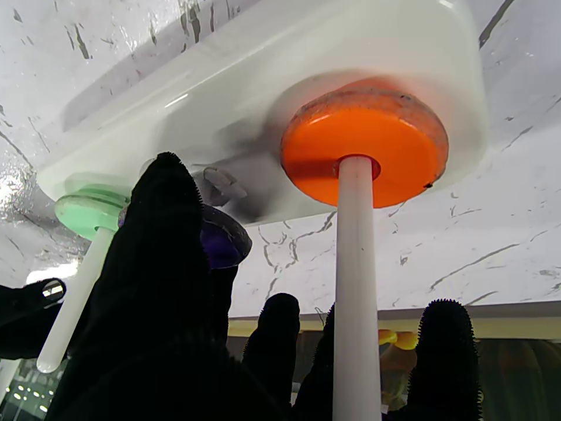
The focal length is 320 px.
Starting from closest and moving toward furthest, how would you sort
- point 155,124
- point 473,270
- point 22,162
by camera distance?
point 155,124
point 22,162
point 473,270

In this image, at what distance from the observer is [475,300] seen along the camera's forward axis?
312mm

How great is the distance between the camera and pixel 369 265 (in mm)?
89

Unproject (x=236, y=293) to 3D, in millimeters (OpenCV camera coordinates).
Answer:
(-58, 110, 416)

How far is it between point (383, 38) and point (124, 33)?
4.08 inches

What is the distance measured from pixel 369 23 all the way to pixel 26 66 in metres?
0.16

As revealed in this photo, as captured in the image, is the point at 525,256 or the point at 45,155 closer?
the point at 45,155

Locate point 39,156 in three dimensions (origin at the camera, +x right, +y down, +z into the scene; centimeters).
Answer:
(-16.5, -3.7, 20.7)

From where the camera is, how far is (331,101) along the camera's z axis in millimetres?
93

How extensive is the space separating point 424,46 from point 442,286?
0.26 m

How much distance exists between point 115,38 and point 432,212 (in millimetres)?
192

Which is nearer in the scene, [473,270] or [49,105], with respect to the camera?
[49,105]

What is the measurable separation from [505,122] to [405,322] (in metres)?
0.50

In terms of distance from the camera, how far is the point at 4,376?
3.91 metres

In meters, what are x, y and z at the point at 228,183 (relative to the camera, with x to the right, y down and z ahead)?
(-0.023, -0.012, 0.140)

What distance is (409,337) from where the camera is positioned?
565 mm

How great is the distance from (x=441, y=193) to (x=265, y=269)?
0.19 metres

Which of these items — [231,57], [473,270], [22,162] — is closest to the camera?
[231,57]

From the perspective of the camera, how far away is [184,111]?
112mm

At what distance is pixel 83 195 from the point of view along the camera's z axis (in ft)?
0.53

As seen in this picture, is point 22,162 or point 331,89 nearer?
point 331,89

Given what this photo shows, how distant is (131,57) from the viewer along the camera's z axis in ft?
0.45

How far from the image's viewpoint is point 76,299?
0.531 ft
